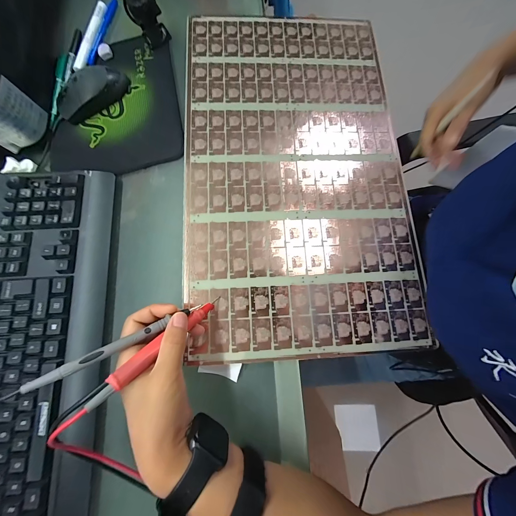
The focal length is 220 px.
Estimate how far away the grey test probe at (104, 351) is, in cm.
20.3
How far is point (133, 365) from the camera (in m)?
0.202
